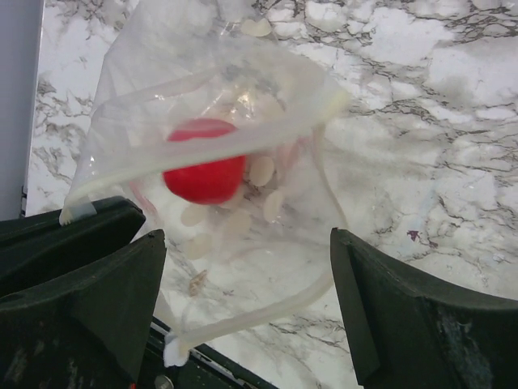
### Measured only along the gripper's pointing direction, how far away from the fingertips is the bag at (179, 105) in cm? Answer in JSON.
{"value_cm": 21.5}

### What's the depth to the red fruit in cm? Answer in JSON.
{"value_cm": 25.6}

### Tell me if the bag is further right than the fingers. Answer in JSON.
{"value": false}

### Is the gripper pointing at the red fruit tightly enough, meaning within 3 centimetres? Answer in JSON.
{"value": false}

